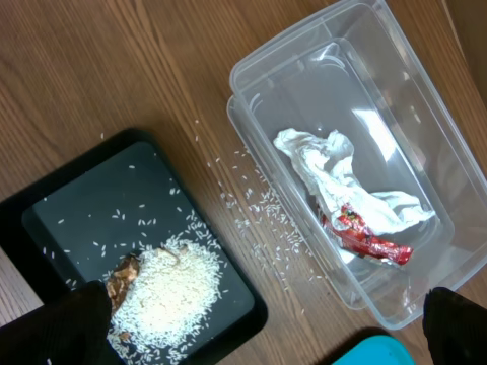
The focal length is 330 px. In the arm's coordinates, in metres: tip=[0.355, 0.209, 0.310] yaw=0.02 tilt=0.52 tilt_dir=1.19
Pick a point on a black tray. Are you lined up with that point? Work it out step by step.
Black tray: pixel (95, 187)
Going straight down, the gripper lands at: (212, 215)
Gap right in the picture: about -0.133 m
Gap up in the picture: about 0.034 m
Picture right, in the arm's axes = (cos(yaw), sin(yaw)) = (cos(0.02), sin(0.02)) = (1.000, 0.020)
Picture up, in the arm's axes = (-sin(yaw), cos(yaw)) = (-0.020, 1.000)
Move = gap right * picture right + gap up * picture up = -0.133 * (1.000, 0.020) + 0.034 * (-0.020, 1.000) = (-0.134, 0.031) m
Target = tip + move = (0.355, 0.209) + (-0.134, 0.031) = (0.221, 0.240) m
Distance to move = sqrt((-0.134)^2 + 0.031^2) = 0.138 m
Lined up (within 0.02 m)? 0.138 >= 0.02, so no
